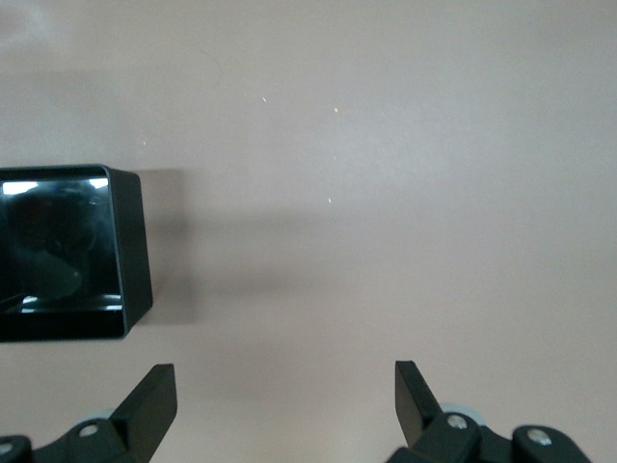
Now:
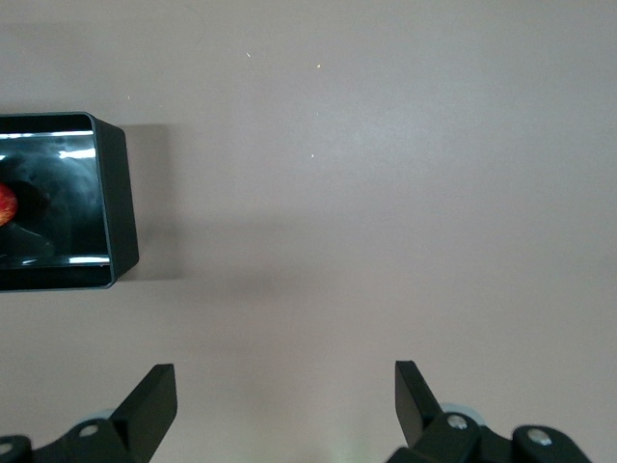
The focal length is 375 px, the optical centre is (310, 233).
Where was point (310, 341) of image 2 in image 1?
[328, 389]
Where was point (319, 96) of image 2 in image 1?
[336, 140]
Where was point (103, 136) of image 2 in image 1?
[118, 181]
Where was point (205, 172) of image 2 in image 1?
[220, 216]
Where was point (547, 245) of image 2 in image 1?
[575, 290]
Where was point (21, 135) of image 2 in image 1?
[37, 181]
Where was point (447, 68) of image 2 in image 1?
[468, 111]
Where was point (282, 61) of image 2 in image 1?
[299, 105]
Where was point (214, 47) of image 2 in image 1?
[230, 92]
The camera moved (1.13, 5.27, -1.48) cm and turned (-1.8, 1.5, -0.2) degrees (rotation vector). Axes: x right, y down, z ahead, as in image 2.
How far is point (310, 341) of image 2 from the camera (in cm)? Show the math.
Same point in image 1: (328, 389)
Lens distortion: small
With the camera's turn undone = (328, 389) rotated by (1.8, -1.5, 0.2) degrees = (317, 375)
Shift in y = 375 − 341 = 34 px
Pixels from centre = 375 − 233 = 142 px
Depth = (focal length × move down − pixels from centre × move ahead) ÷ shift = (375 × 5.27 − 142 × (-1.48)) ÷ 34 = (1976.25 − (-210.16)) ÷ 34 = 2186.41 ÷ 34 = 64.3 cm
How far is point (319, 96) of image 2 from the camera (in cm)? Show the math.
Same point in image 1: (336, 140)
Lens distortion: small
With the camera's turn undone = (336, 140) rotated by (1.8, -1.5, 0.2) degrees = (327, 128)
Shift in y = 128 − 96 = 32 px
Pixels from centre = 128 − 233 = -105 px
Depth = (focal length × move down − pixels from centre × move ahead) ÷ shift = (375 × 5.27 − (-105) × (-1.48)) ÷ 32 = (1976.25 − 155.4) ÷ 32 = 1820.85 ÷ 32 = 56.9 cm
